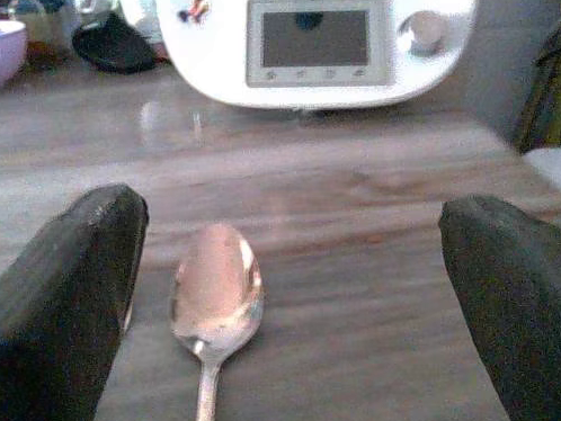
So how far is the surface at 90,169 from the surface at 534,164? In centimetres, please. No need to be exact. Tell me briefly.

About 32 cm, straight-line.

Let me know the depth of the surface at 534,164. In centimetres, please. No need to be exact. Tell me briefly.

Estimated at 34 cm.

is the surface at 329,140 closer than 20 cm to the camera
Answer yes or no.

no

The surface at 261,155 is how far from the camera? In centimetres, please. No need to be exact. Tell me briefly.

About 34 cm from the camera.

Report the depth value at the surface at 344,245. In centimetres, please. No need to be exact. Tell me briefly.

Estimated at 24 cm.

